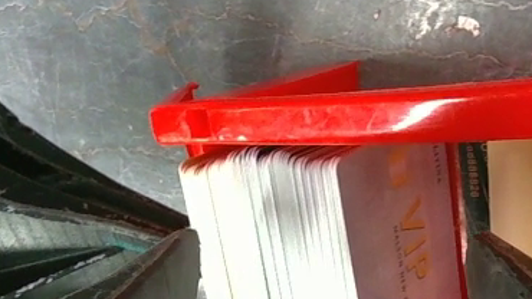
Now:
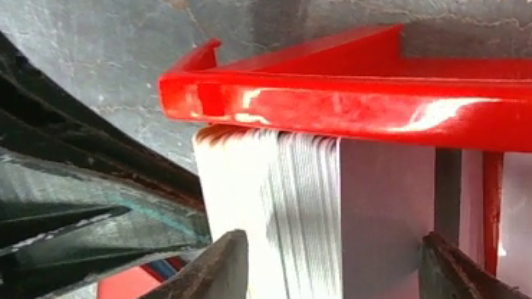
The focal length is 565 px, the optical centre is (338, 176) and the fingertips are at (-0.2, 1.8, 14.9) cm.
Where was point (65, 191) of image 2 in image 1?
[61, 237]
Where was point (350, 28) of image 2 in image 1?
[319, 64]
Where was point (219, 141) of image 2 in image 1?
[202, 169]
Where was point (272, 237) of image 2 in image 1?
[258, 250]
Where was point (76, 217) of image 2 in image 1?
[73, 260]
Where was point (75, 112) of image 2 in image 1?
[66, 163]
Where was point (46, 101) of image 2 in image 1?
[39, 155]
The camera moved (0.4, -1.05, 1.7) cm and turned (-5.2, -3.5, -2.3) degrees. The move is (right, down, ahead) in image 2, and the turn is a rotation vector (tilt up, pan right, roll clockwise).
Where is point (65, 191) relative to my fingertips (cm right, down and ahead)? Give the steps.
In image 1: (61, 237)
Lens distortion: small
With the camera's turn undone = (61, 237) rotated by (5.2, 3.5, 2.3) degrees = (103, 174)
Parallax in x = 103 − 65 = 38 px
Pixels from centre = 103 − 338 = -235 px
Depth = (focal length × move right − pixels from centre × move ahead) ÷ parallax = (565 × 0.4 − (-235) × 1.7) ÷ 38 = (226 − (-399.5)) ÷ 38 = 625.5 ÷ 38 = 16.5 cm
Right of the camera = (x − centre x) × depth ÷ focal length = (65 − 338) × 16.5 ÷ 565 = -8.0 cm
Down from the camera = (y − centre y) × depth ÷ focal length = (191 − 176) × 16.5 ÷ 565 = 0.4 cm
Offset = (right, down, depth) − fingertips = (-8.0, 0.4, 16.5) − (-0.2, 1.8, 14.9) = (-7.8, -1.4, 1.6) cm
Would closing now pinch that exact spot? no
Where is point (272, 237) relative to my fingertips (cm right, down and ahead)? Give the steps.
In image 1: (258, 250)
Lens distortion: small
With the camera's turn undone = (258, 250) rotated by (5.2, 3.5, 2.3) degrees = (292, 195)
Parallax in y = 195 − 237 = -42 px
Pixels from centre = 195 − 176 = 19 px
Depth = (focal length × move down − pixels from centre × move ahead) ÷ parallax = (565 × (-1.05) − 19 × 1.7) ÷ (-42) = (-593.25 − 32.3) ÷ (-42) = -625.55 ÷ (-42) = 14.9 cm
Right of the camera = (x − centre x) × depth ÷ focal length = (272 − 338) × 14.9 ÷ 565 = -1.7 cm
Down from the camera = (y − centre y) × depth ÷ focal length = (237 − 176) × 14.9 ÷ 565 = 1.6 cm
Offset = (right, down, depth) − fingertips = (-1.7, 1.6, 14.9) − (-0.2, 1.8, 14.9) = (-1.5, -0.2, 0.0) cm
Would closing now pinch that exact spot? yes
